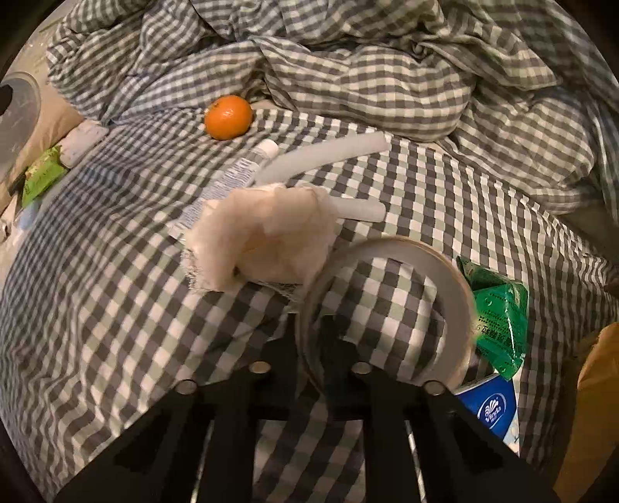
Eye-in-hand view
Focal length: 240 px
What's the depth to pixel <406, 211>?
17.3 centimeters

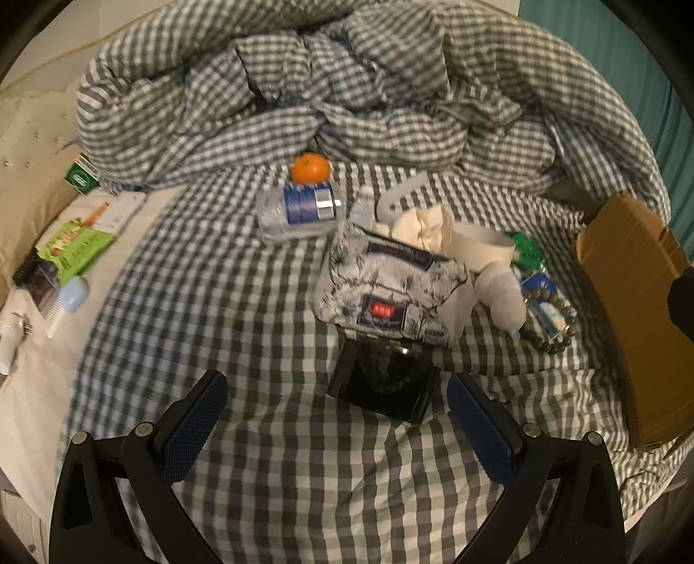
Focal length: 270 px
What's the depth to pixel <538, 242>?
31.2 centimeters

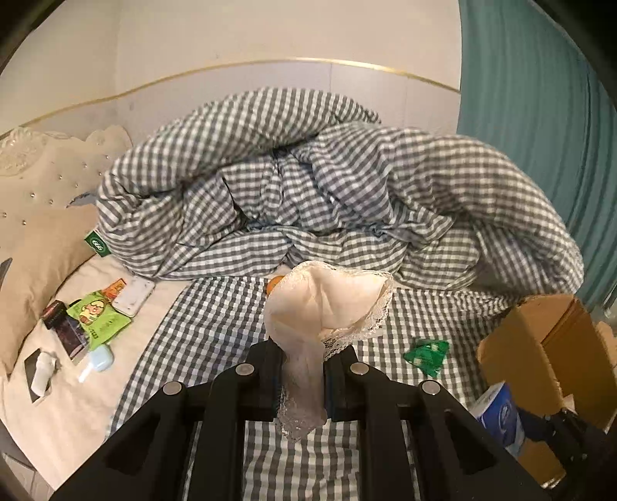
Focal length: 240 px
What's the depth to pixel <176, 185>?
37.4 centimeters

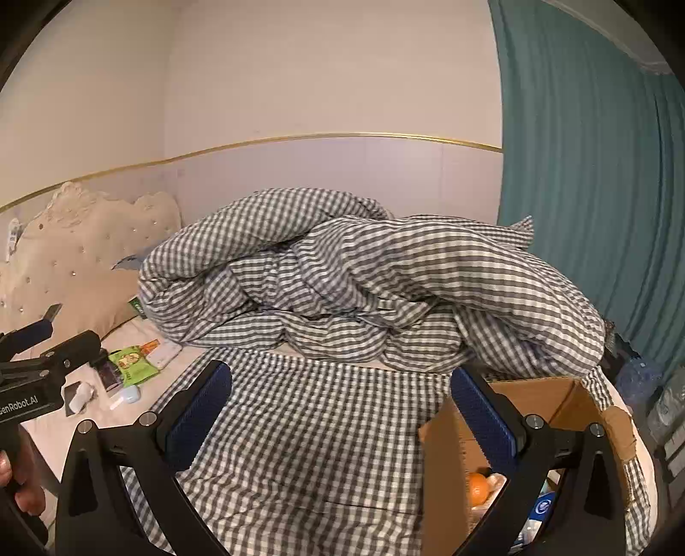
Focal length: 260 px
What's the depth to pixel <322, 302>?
59.3 centimeters

